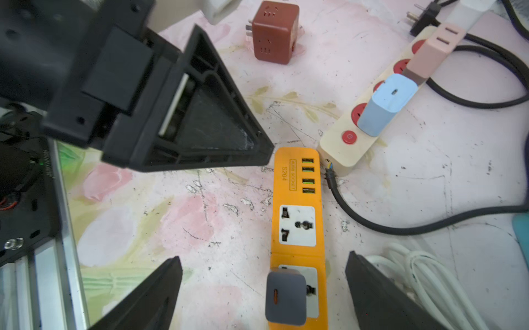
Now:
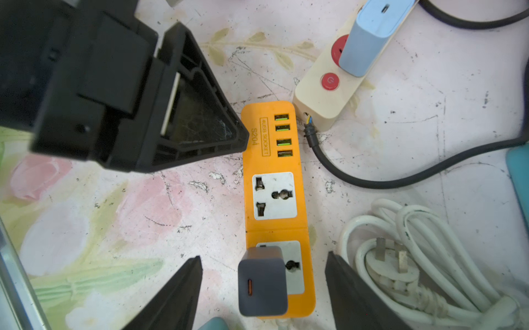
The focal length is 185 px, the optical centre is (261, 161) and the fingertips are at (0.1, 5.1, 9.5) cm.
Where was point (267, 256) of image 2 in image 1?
[291, 273]
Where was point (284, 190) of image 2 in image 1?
[306, 221]
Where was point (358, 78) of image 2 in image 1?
[373, 137]
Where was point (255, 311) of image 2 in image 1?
[279, 319]
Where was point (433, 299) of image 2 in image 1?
out of view
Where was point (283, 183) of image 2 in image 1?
[305, 215]
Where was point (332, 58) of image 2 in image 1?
[351, 119]
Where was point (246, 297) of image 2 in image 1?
[272, 305]
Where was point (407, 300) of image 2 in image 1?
out of view
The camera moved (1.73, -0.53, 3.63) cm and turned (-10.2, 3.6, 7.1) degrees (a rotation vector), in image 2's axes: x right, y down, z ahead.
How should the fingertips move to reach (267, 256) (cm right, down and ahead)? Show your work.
Match in image 1: (291, 273)
Lens distortion: small, but non-square pixels can throw off triangulation
Estimated depth ≈ 11.3 cm
Right of the camera ≈ 0.4 cm
Down from the camera ≈ 5.4 cm
From the fingertips = (right, down, depth) - fingertips = (0.4, 5.4, 11.3) - (0.1, 5.1, 9.5) = (0.3, 0.3, 1.8) cm
Would closing now pinch that exact spot? maybe
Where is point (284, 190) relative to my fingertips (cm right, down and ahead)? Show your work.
Match in image 1: (306, 221)
Lens distortion: small
With the camera's turn undone = (306, 221) rotated by (10.2, -3.6, -7.1) degrees = (297, 181)
Shift in x = 297 - 284 = 13 px
Pixels from centre = 297 - 261 = 36 px
Depth = (focal length * move right - pixels from centre * move ahead) / shift = (185 * 1.73 - 36 * 3.63) / 13 = (320.05 - 130.68) / 13 = 189.37 / 13 = 14.6 cm
Right of the camera ≈ 1.8 cm
Down from the camera ≈ 2.1 cm
From the fingertips = (right, down, depth) - fingertips = (1.8, 2.1, 14.6) - (0.1, 5.1, 9.5) = (1.7, -3.0, 5.1) cm
Would closing now pinch that exact spot? no
